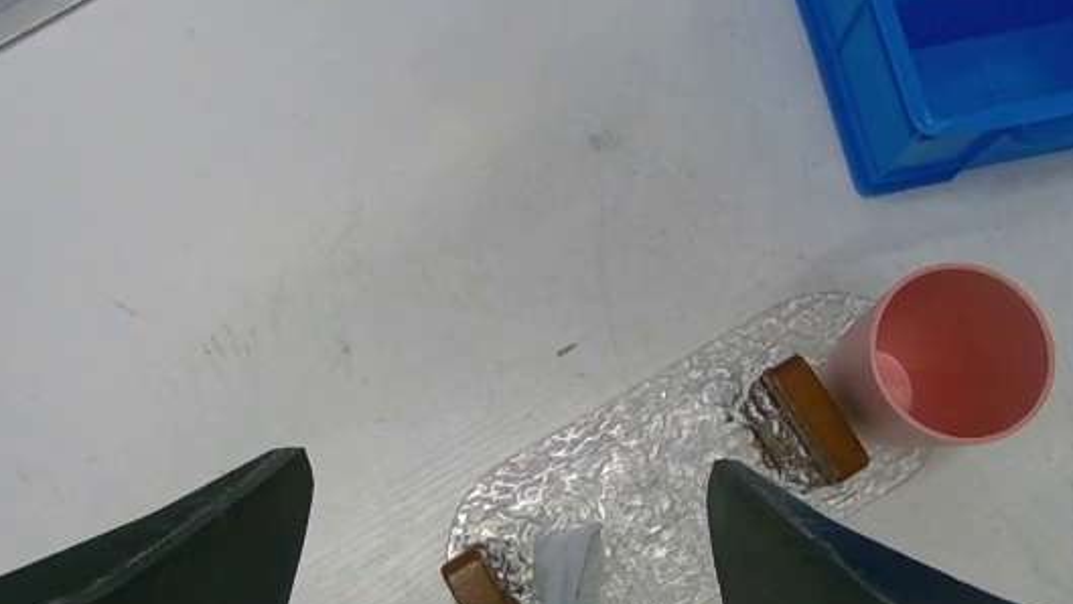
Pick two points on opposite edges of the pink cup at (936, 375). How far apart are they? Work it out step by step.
Actual size ≈ 8.9 cm
Edges: (871, 437), (1025, 294)
Size in the image = √((1025 - 871)² + (437 - 294)²) = 210 px
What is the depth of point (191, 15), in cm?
49.7
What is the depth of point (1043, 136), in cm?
40.4
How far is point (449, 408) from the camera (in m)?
0.445
